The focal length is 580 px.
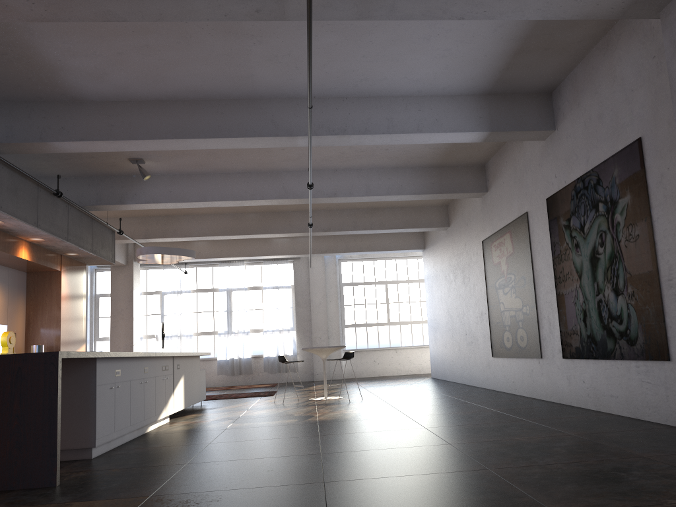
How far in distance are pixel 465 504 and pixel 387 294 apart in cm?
1568

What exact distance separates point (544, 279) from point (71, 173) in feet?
25.0

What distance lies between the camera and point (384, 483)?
3.68 m

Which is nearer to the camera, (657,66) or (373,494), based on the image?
(373,494)

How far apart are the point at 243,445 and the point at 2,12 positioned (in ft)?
13.5

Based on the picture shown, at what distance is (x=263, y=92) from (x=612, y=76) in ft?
12.8

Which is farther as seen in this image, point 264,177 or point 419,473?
point 264,177

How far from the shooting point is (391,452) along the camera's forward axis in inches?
188

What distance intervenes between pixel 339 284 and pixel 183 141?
11857 mm

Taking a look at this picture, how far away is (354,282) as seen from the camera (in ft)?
61.4

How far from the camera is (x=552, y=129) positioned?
293 inches

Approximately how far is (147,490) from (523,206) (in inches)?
258

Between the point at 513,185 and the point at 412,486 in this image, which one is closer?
the point at 412,486

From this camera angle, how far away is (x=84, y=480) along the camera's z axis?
4335 mm

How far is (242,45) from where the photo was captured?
233 inches

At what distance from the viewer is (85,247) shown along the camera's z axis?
9.57 meters

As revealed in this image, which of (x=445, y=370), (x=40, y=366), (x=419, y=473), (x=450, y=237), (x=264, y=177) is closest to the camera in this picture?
(x=419, y=473)

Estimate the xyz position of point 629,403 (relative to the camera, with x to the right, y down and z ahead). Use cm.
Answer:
(274, 141, 600)

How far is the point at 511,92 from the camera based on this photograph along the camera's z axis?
7.42m

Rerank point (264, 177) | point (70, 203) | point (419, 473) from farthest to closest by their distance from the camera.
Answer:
1. point (264, 177)
2. point (70, 203)
3. point (419, 473)

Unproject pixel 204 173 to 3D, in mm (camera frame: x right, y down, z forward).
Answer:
(-2696, -1580, 9934)

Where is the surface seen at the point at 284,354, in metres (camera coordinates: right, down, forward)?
(-2.37, 2.70, 17.80)

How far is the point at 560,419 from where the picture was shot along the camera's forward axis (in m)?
6.13
